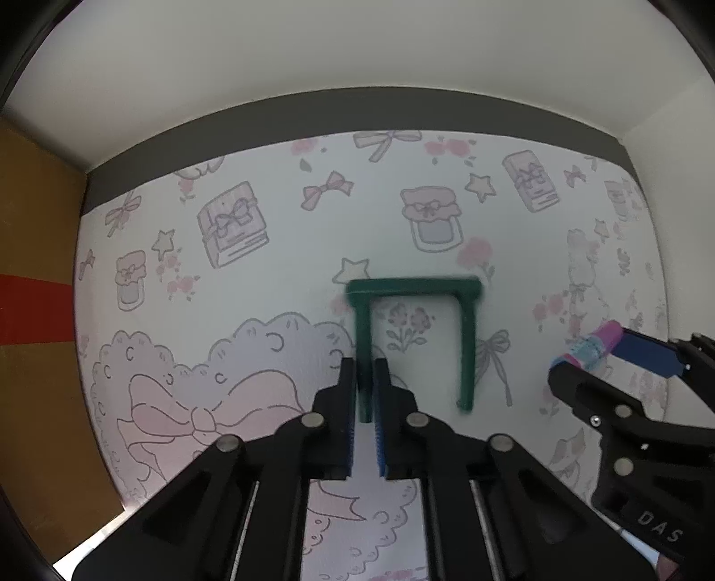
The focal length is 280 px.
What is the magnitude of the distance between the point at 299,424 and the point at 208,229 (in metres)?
0.12

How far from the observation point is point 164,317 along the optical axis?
0.13 meters

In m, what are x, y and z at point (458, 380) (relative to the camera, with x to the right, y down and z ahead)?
(0.050, 0.043, 0.132)

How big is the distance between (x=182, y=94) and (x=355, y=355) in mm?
206

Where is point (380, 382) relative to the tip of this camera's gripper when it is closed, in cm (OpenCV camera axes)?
(0.7, -0.1, -2.6)

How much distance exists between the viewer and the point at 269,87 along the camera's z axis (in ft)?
0.45

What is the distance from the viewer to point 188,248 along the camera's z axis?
5.40 inches

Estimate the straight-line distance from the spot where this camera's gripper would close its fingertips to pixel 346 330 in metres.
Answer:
0.02

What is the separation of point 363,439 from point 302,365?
0.162 feet

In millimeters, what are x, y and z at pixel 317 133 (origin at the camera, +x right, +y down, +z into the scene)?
(-27, -100, 145)

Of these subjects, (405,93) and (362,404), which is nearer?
(362,404)

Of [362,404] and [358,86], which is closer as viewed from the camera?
[362,404]

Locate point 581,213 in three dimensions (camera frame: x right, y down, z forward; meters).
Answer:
(0.156, -0.060, 0.143)

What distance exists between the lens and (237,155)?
0.14 metres

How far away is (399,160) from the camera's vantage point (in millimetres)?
143

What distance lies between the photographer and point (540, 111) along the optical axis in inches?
5.98

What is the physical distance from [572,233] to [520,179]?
51 millimetres

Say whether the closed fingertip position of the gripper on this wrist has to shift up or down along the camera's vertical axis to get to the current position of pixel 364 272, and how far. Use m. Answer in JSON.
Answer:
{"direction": "up", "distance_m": 0.047}

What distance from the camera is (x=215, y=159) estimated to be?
0.469 feet

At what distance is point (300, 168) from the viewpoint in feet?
0.47

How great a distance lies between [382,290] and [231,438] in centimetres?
9.1

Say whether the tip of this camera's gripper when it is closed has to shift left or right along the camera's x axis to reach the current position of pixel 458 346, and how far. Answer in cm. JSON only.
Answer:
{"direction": "right", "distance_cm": 4.9}

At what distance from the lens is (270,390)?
0.13 metres

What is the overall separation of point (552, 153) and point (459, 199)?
0.331 feet
